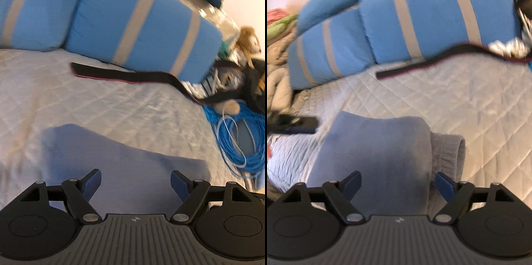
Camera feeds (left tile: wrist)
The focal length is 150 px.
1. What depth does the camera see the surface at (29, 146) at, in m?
roughly 0.222 metres
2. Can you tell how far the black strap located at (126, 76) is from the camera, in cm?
roughly 46.7 centimetres
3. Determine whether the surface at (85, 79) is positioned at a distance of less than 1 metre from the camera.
yes
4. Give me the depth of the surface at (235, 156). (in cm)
roughly 49.9 centimetres
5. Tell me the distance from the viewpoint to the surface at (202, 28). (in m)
roughly 0.456 metres
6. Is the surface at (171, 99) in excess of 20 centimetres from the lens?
yes
